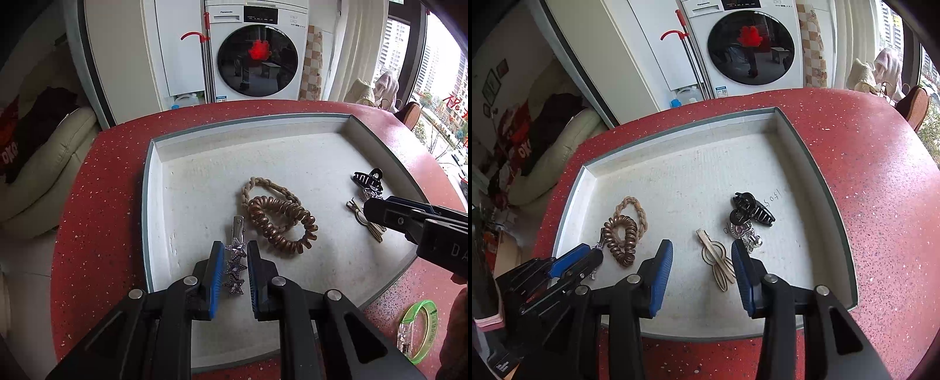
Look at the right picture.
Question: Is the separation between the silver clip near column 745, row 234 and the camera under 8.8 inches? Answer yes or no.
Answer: yes

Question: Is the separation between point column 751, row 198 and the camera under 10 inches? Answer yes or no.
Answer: yes

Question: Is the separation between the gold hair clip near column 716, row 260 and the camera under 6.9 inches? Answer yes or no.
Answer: yes

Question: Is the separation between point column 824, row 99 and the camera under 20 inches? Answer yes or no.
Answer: yes

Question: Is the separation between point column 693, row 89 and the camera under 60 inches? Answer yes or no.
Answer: yes

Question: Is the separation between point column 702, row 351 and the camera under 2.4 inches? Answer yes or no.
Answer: no

